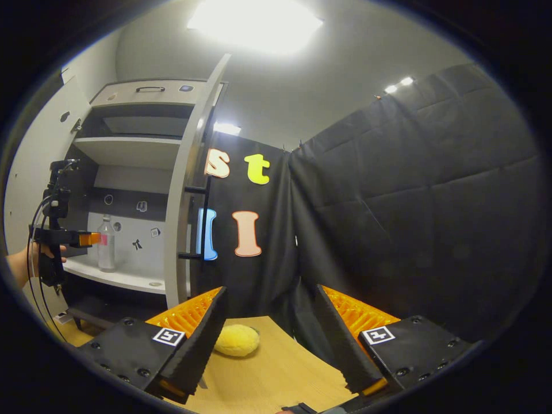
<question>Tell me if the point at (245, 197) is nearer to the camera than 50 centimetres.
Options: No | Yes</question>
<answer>No</answer>
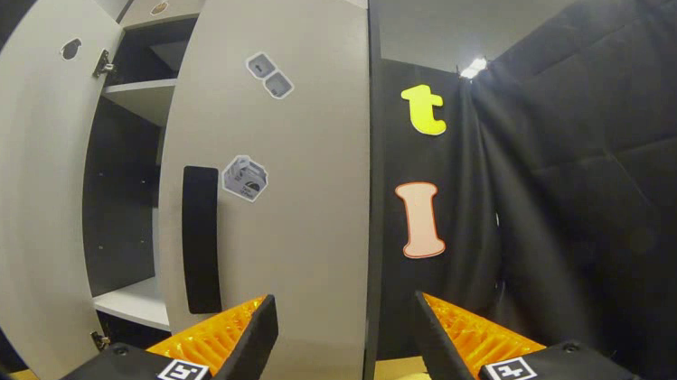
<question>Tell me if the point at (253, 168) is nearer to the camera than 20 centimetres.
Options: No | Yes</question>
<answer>No</answer>
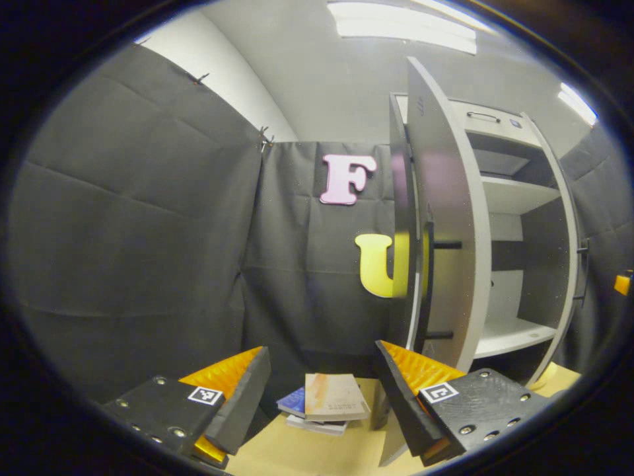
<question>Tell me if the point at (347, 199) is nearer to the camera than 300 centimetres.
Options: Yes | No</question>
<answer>Yes</answer>
